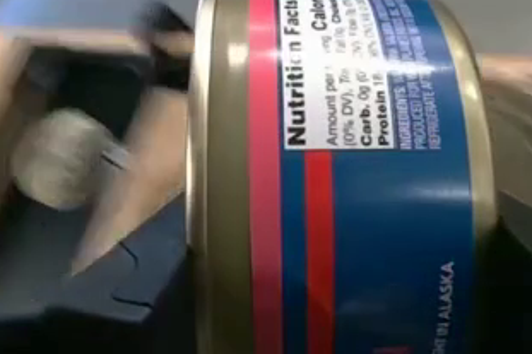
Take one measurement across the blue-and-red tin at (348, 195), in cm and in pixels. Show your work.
True size: about 4.4 cm
Opposite edges: (189, 195), (493, 195)
Size in pixels = 493 - 189 = 304 px
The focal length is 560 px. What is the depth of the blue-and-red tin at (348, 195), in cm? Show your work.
Depth = focal length * true size / size in pixels = 560 * 4.4 / 304 = 8.1 cm
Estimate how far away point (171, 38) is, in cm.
57.0
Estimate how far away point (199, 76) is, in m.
0.083
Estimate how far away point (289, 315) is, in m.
0.075
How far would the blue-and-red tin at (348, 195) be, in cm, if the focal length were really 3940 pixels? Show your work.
Depth = focal length * true size / size in pixels = 3940 * 4.4 / 304 = 57.0 cm
